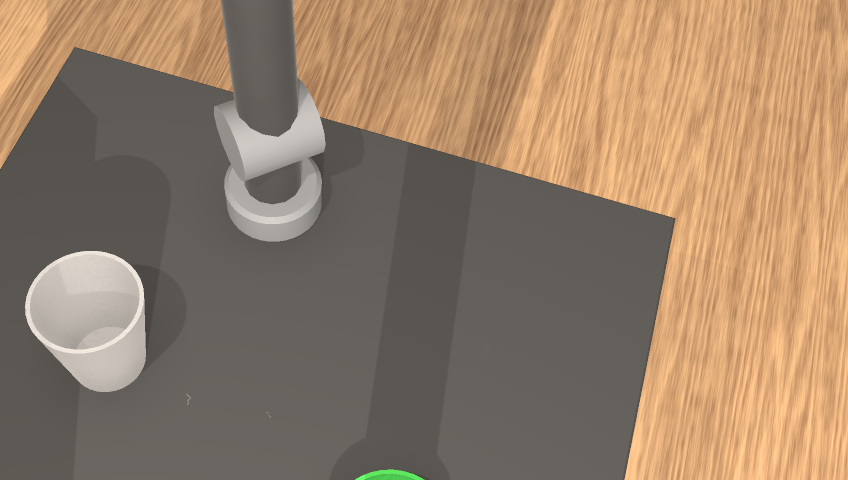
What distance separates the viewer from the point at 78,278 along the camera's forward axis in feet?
2.49

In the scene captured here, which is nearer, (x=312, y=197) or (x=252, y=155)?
(x=252, y=155)

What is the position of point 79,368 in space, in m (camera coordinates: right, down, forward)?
(-0.236, 0.088, 0.738)

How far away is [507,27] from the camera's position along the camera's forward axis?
6.890 ft

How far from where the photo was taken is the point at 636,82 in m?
2.06

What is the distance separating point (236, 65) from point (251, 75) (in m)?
0.01

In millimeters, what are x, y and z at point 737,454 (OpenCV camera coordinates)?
(493, 337, 1690)

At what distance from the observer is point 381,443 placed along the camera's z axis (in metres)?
0.79

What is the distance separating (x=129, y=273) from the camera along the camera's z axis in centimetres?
74.2

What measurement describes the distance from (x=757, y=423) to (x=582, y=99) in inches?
26.70

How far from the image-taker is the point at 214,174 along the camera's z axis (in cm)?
89.6

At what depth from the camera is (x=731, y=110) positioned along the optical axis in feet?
6.70

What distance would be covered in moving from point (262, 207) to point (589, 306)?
272mm

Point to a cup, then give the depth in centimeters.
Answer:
[91,318], 79.9 centimeters

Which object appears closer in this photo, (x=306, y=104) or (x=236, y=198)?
(x=306, y=104)

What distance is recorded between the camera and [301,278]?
0.85 m

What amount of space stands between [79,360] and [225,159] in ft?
0.81

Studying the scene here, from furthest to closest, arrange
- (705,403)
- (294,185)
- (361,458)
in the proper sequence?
(705,403), (294,185), (361,458)
